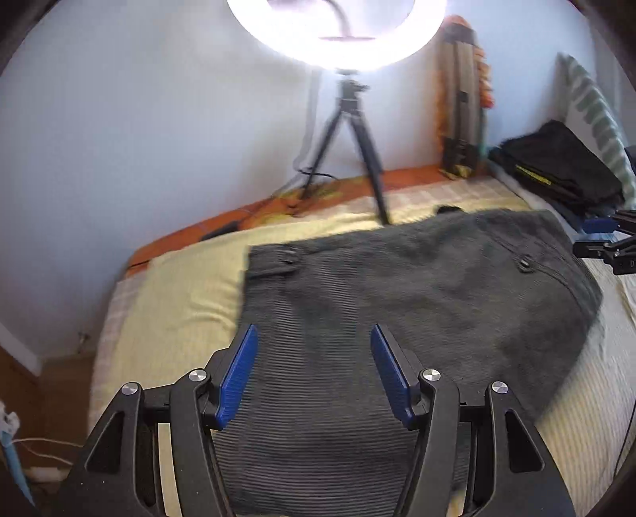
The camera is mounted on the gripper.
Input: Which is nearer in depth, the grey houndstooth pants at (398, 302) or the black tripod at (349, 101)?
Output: grey houndstooth pants
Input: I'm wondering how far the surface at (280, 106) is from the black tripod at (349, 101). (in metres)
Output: 0.114
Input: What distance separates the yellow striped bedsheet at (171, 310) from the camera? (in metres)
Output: 0.274
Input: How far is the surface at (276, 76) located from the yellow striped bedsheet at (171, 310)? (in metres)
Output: 0.362
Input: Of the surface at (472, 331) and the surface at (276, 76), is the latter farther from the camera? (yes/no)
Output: Yes.
